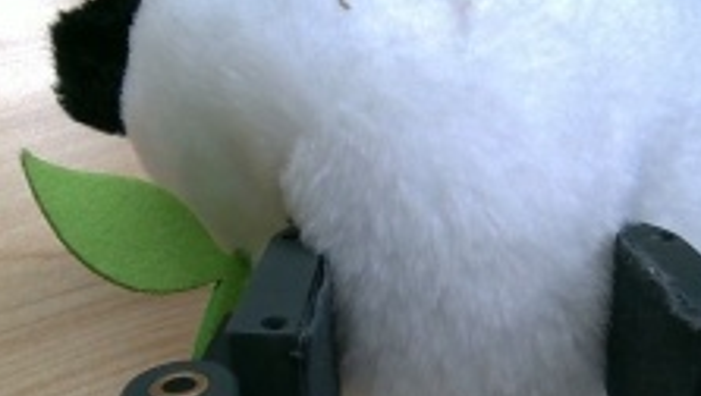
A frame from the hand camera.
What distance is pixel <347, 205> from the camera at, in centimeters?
Approximately 8.7 centimeters.
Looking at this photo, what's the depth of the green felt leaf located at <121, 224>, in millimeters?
Approximately 119 millimeters.
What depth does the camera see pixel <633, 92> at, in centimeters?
Approximately 8.8 centimeters.
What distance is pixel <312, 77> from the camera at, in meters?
Approximately 0.089 meters.
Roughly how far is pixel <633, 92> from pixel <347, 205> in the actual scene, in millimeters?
Approximately 40 millimeters.
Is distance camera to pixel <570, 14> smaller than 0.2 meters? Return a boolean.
True
